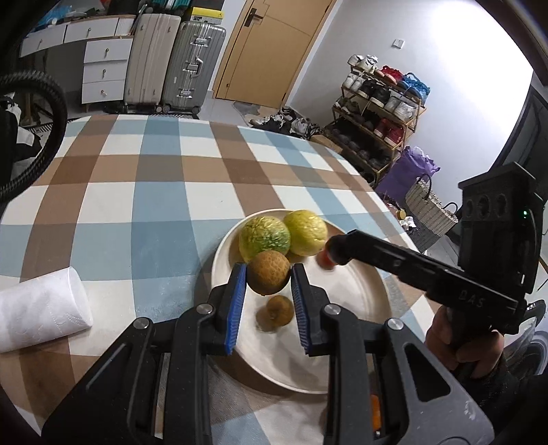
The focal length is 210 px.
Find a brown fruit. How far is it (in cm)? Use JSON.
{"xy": [267, 277], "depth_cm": 11.5}
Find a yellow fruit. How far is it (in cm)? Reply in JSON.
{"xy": [307, 227], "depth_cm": 20.7}
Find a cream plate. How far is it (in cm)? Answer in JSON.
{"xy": [355, 286], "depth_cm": 23.0}
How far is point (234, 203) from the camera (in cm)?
26.1
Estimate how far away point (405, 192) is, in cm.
119.9
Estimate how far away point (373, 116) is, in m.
1.451
